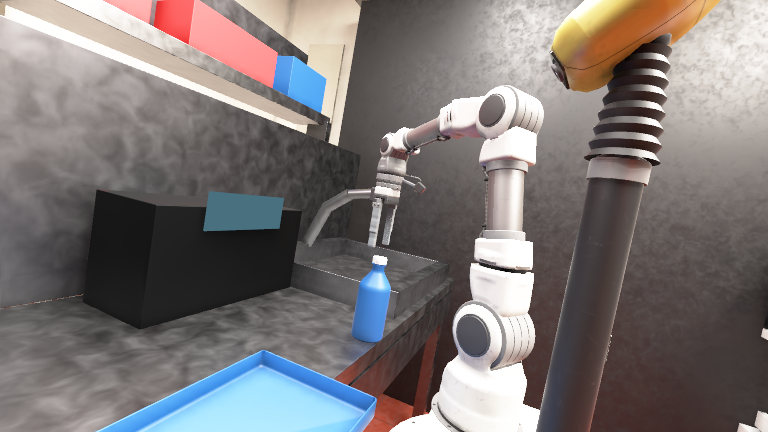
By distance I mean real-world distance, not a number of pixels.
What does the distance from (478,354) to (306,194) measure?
1306mm

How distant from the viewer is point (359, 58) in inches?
92.60

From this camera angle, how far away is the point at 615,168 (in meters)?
0.36

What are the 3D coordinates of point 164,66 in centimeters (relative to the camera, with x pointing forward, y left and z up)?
(115.2, 73.4, 50.0)

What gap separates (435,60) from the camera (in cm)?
214.7

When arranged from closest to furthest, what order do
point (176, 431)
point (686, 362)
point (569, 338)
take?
point (569, 338), point (176, 431), point (686, 362)

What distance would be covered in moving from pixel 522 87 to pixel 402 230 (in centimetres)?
109.0

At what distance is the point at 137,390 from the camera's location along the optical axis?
0.57 meters

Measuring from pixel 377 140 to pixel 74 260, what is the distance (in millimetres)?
1724

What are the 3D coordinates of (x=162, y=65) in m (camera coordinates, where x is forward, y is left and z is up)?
(1.144, 0.735, 0.499)

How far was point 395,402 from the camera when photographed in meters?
2.19

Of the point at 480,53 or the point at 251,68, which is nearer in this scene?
the point at 251,68

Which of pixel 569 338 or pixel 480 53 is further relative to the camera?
pixel 480 53

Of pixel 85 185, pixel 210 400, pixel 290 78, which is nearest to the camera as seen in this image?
pixel 210 400

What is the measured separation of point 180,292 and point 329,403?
47.5cm

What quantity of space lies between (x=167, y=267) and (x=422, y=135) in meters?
0.65

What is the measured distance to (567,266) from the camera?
185.5 cm

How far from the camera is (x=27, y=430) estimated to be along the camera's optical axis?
17.84 inches

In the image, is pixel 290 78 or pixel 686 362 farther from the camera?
pixel 686 362

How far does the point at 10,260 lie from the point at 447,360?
77.46 inches

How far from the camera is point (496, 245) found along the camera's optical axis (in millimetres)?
537

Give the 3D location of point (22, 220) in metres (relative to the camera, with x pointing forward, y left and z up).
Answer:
(0.752, 0.788, -0.010)

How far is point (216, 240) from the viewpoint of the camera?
0.90m
